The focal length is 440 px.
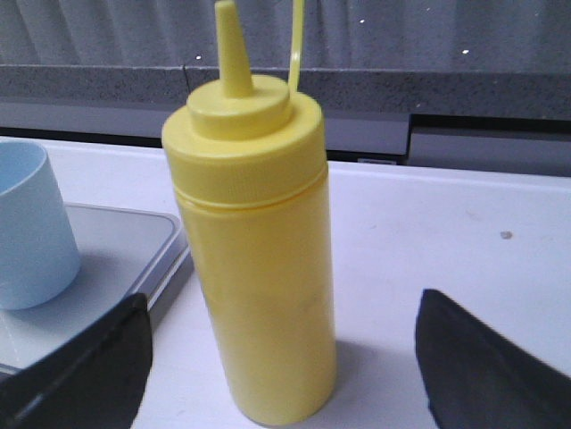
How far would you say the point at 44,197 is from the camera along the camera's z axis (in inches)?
9.66

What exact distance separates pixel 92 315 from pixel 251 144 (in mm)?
178

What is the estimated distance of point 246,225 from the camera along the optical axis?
159 mm

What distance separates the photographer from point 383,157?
1.476 ft

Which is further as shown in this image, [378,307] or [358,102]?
[358,102]

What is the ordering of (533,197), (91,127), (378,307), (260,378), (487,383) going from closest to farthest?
(487,383) → (260,378) → (378,307) → (533,197) → (91,127)

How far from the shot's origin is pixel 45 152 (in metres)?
0.254

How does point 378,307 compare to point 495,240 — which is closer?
point 378,307

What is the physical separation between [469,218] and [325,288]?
211 millimetres

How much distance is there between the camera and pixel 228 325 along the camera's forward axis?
0.640ft

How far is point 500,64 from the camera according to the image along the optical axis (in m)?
0.365

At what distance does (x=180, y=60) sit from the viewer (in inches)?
18.12

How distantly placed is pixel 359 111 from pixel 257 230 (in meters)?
0.293

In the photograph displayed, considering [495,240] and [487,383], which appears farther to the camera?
[495,240]

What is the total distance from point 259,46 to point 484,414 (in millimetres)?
453

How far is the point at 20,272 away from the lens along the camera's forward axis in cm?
25.0

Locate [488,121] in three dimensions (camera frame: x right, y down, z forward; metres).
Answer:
(0.187, -0.076, 0.403)

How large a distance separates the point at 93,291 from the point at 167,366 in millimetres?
67

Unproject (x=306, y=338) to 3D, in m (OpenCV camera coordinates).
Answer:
(0.011, 0.061, 0.202)

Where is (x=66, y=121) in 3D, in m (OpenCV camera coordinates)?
(-0.264, -0.101, 0.541)

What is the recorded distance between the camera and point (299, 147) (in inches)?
5.91

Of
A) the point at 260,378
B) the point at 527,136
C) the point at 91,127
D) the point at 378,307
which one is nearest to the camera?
the point at 260,378

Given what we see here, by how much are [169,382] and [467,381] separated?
8.38 inches
